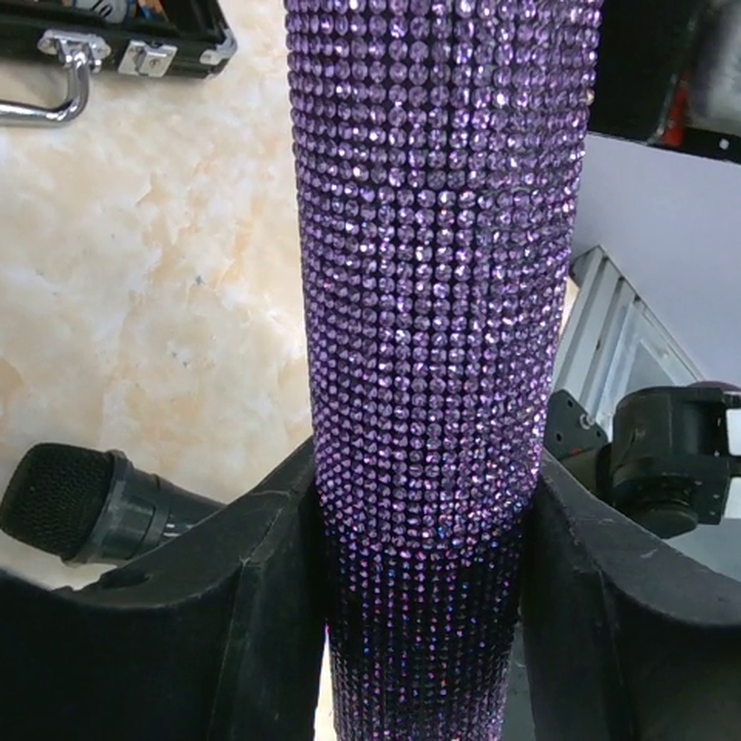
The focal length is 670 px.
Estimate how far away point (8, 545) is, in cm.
28.1
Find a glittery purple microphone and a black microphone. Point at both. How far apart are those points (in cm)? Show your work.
Glittery purple microphone: pixel (440, 84), depth ~ 7.2 cm
Black microphone: pixel (94, 510), depth ~ 26.5 cm
Offset across the image ~ 15.8 cm
Depth offset = 26.5 - 7.2 = 19.3 cm
Total distance = sqrt(offset across the image**2 + depth offset**2) = sqrt(15.8**2 + 19.3**2) = 24.9 cm
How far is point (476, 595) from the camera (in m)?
0.104
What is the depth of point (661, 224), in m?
0.670
